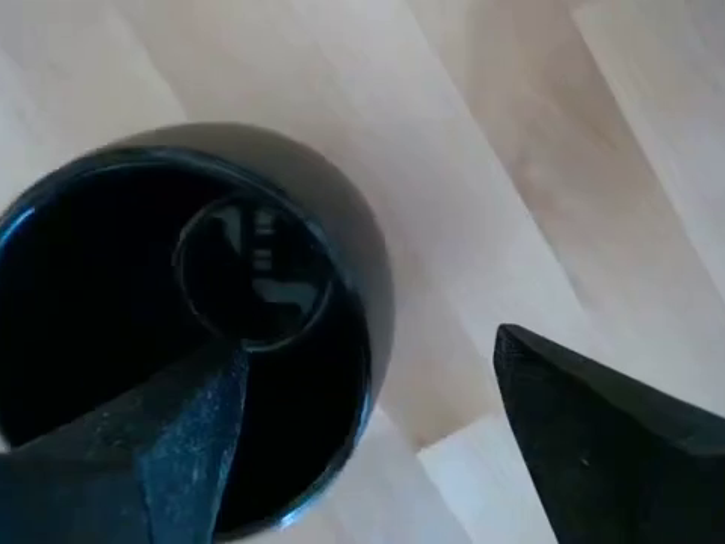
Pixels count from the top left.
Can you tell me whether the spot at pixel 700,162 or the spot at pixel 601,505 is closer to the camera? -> The spot at pixel 601,505.
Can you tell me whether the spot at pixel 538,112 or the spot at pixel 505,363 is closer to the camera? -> The spot at pixel 505,363.
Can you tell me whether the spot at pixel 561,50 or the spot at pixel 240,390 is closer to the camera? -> The spot at pixel 240,390.
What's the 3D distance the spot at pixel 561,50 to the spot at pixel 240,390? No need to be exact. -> Around 0.17 m.
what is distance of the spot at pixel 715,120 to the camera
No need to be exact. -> Around 0.20 m.
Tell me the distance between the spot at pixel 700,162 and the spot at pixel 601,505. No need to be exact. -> Around 0.17 m.
